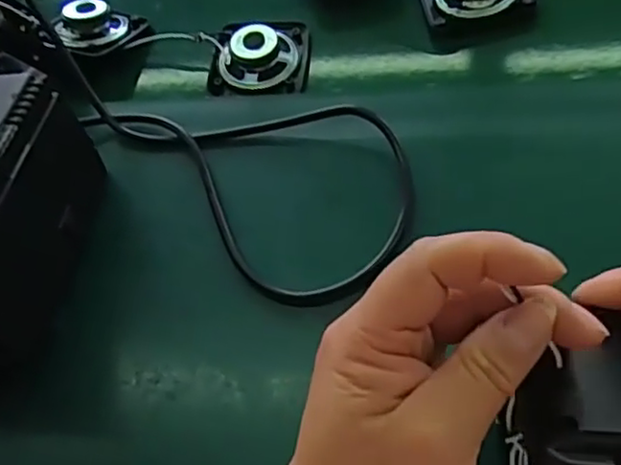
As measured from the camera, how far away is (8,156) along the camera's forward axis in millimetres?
333

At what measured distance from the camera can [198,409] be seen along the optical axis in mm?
327

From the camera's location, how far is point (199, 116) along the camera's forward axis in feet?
1.431

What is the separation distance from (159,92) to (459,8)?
0.699 feet

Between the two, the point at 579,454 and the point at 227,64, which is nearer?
the point at 579,454

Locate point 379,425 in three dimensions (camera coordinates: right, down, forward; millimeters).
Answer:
(20, 57, 196)

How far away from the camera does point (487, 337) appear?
0.680 feet

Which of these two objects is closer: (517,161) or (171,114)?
(517,161)

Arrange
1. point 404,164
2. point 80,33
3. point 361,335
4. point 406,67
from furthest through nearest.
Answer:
point 80,33 → point 406,67 → point 404,164 → point 361,335

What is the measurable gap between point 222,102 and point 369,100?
0.099m

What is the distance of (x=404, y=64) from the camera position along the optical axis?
0.439 meters

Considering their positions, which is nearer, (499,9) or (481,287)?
(481,287)

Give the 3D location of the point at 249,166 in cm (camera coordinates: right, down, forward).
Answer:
(-3.7, -4.0, 40.4)

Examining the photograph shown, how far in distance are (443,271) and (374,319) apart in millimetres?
26

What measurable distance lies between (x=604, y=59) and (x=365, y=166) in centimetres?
16.5

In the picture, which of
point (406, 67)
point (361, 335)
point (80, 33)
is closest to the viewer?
point (361, 335)

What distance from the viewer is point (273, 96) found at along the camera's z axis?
445 millimetres

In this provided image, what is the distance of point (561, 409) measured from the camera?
0.218 m

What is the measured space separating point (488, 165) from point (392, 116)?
0.067 meters

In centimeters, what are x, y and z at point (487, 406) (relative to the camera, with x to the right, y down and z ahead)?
(5.4, 5.3, 20.3)

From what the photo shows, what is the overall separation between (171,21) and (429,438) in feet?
1.361

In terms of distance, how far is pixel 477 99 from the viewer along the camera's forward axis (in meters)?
0.413

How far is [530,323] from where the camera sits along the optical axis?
0.680 feet
